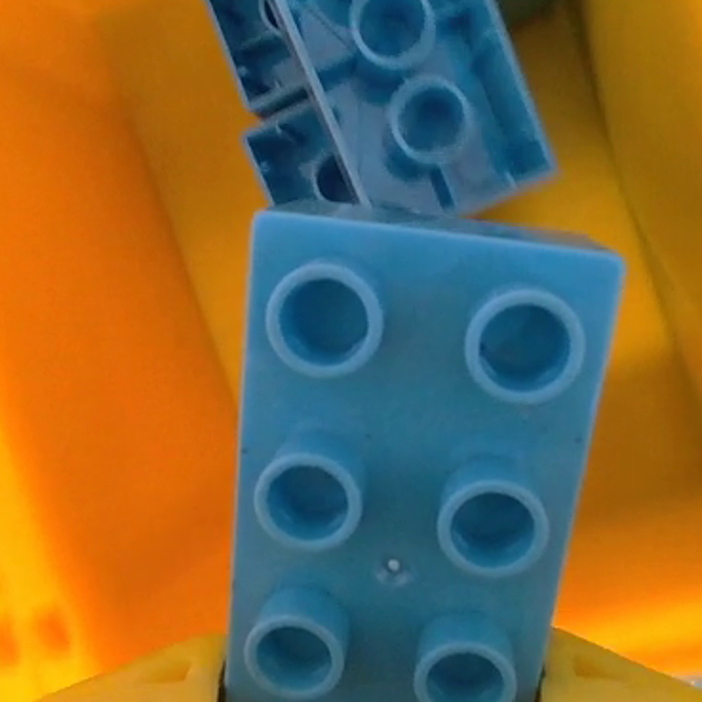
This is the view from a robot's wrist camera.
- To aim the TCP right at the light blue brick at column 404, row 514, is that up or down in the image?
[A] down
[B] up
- B
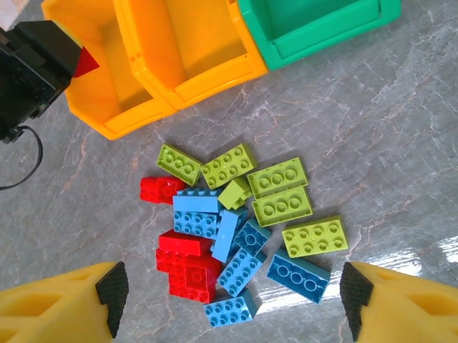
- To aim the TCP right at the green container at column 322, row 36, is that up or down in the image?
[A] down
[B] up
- B
